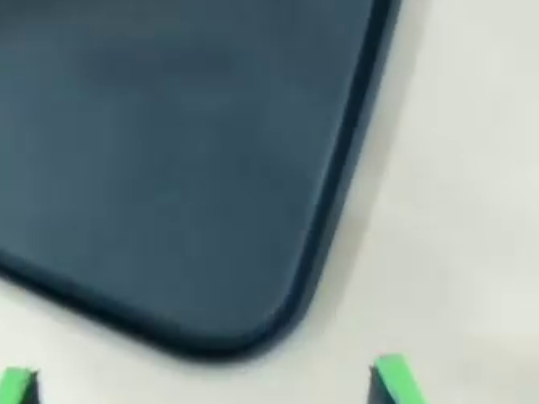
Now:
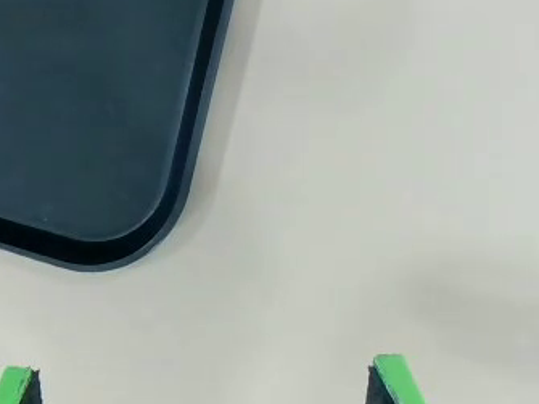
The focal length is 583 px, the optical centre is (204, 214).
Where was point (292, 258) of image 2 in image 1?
[416, 372]
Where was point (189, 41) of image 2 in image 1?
[326, 134]
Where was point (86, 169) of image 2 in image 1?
[207, 261]
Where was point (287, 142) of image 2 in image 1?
[423, 250]
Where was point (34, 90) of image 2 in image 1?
[158, 173]
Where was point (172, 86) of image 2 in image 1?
[306, 181]
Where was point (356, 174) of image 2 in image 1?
[492, 289]
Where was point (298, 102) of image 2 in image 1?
[438, 208]
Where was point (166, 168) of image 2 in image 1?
[293, 268]
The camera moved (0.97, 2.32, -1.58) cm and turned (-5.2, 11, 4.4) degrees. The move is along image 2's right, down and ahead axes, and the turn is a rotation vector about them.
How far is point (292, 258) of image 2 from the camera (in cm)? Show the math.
Match in image 1: (416, 372)
Lens distortion: too large to triangulate
Depth by eye ≈ 30.9 cm
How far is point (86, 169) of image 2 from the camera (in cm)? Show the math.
Match in image 1: (207, 261)
Lens distortion: small
Corrected for the turn = (207, 261) rotated by (5.2, -11, -4.4) degrees = (96, 212)
Parallax in y = 212 − 169 = 43 px
Pixels from centre = 212 − 214 = -2 px
Depth = (focal length × move down − pixels from centre × move ahead) / parallax = (583 × 2.32 − (-2) × (-1.58)) / 43 = (1352.56 − 3.16) / 43 = 1349.4 / 43 = 31.4 cm
